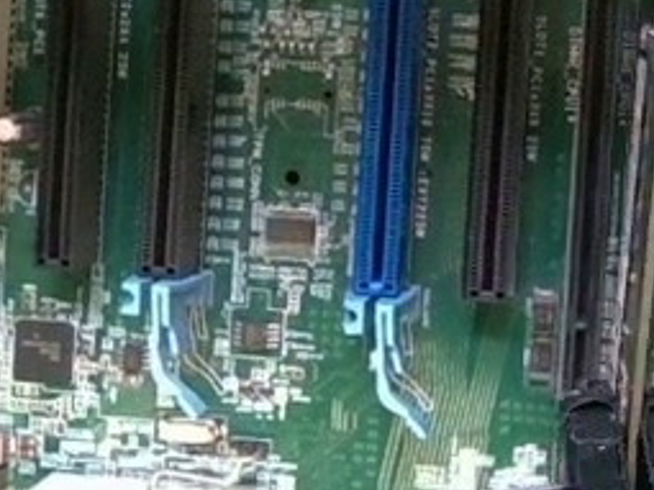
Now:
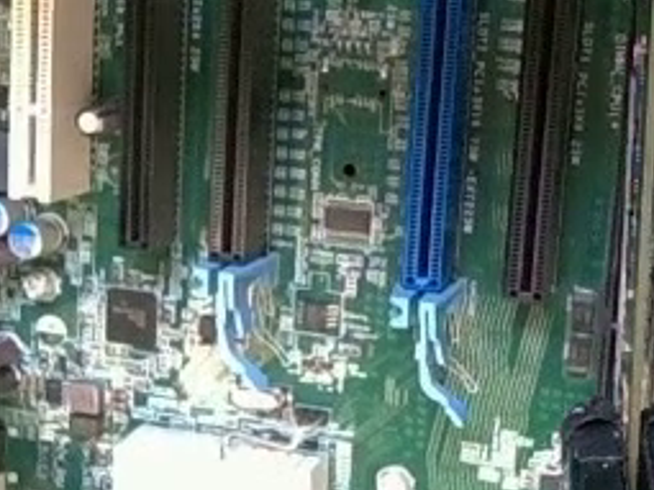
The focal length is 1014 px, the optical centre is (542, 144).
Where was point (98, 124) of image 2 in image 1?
[15, 132]
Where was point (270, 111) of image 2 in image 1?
[206, 117]
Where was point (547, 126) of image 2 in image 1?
[506, 120]
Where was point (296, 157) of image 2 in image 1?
[234, 166]
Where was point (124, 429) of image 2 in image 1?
[32, 480]
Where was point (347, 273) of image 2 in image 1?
[290, 288]
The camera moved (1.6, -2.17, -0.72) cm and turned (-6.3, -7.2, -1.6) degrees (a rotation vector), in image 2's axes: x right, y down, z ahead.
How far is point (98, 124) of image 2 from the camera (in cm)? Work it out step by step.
Same point in image 1: (15, 132)
Lens distortion: small
Without the rotation = (15, 132) rotated by (6.3, 7.2, 1.6) degrees = (166, 11)
Disparity in y = 11 - 124 = -113 px
Pixels from centre = 11 - 144 = -133 px
Depth = (focal length * move down - pixels from centre * move ahead) / disparity = (1014 * (-2.17) - (-133) * (-0.72)) / (-113) = (-2200.38 - 95.76) / (-113) = -2296.14 / (-113) = 20.3 cm
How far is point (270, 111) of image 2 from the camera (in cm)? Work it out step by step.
Same point in image 1: (206, 117)
Lens distortion: small
Without the rotation = (206, 117) rotated by (6.3, 7.2, 1.6) degrees = (343, 0)
Disparity in y = 0 - 111 = -111 px
Pixels from centre = 0 - 144 = -144 px
Depth = (focal length * move down - pixels from centre * move ahead) / disparity = (1014 * (-2.17) - (-144) * (-0.72)) / (-111) = (-2200.38 - 103.68) / (-111) = -2304.06 / (-111) = 20.8 cm
